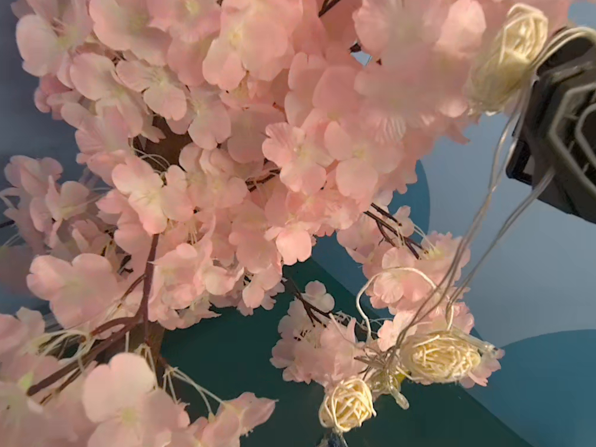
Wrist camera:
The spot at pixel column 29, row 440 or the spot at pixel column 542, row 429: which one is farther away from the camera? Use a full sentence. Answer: Given the spot at pixel column 29, row 440 and the spot at pixel column 542, row 429, the farther one from the lens is the spot at pixel column 542, row 429.
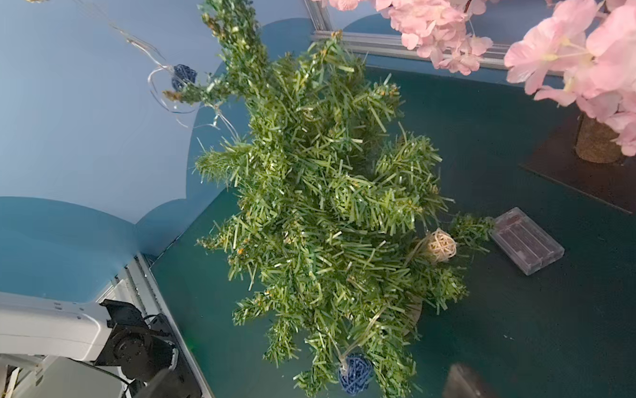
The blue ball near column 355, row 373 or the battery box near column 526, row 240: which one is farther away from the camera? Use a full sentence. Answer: Given the blue ball near column 355, row 373 and the battery box near column 526, row 240, the farther one from the lens is the battery box.
